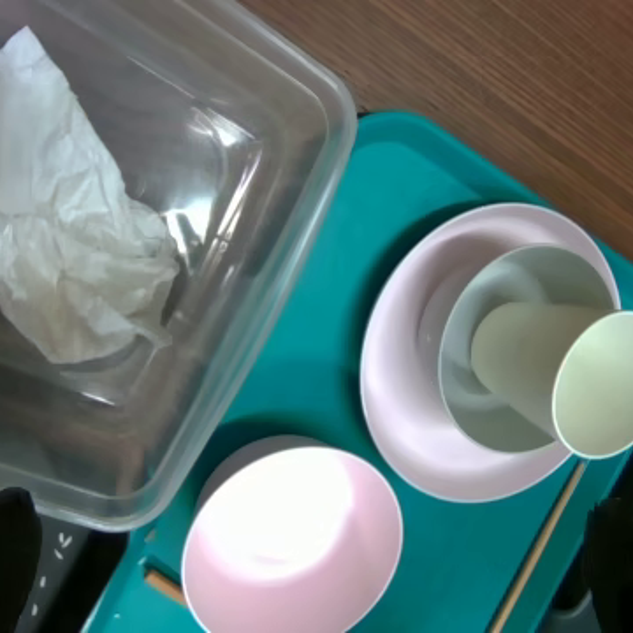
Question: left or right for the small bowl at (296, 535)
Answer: left

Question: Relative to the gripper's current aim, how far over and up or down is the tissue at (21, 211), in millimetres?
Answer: left by 124 mm, then up by 7 mm

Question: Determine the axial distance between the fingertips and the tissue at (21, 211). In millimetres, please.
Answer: approx. 164 mm

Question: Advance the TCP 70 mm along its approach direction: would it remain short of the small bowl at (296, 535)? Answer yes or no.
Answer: yes

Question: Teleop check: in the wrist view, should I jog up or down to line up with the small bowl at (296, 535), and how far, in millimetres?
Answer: down by 191 mm

